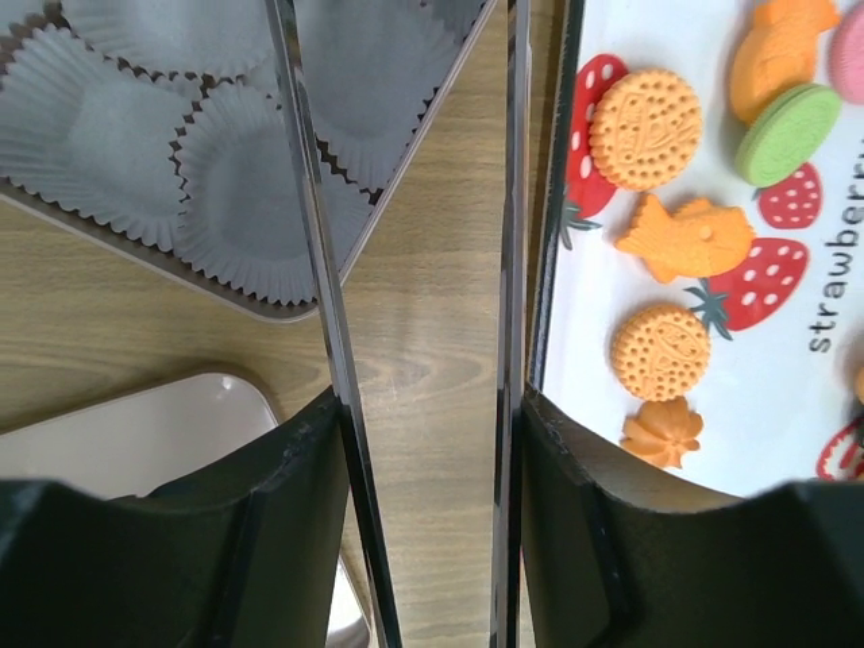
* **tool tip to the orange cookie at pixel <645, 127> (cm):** 15.2
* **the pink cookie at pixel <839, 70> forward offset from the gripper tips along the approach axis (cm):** 15.4
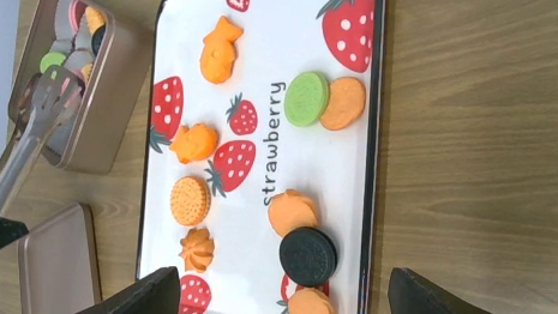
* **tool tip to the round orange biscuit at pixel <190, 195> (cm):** 31.4
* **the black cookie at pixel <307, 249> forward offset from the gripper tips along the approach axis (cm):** 11.4
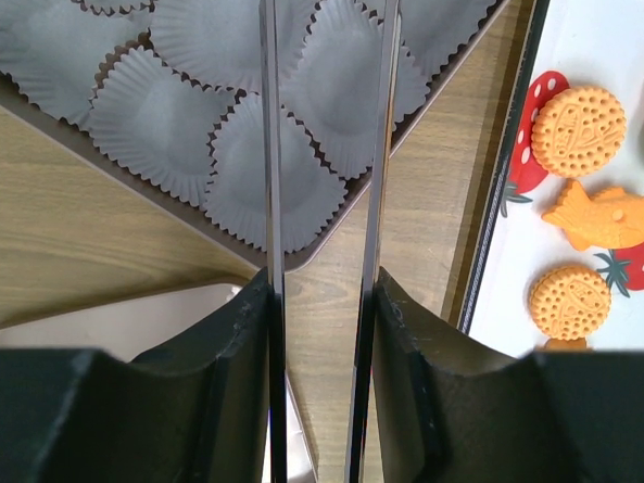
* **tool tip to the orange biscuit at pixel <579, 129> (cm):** 16.8
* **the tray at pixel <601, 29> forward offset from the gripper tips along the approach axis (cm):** 13.3
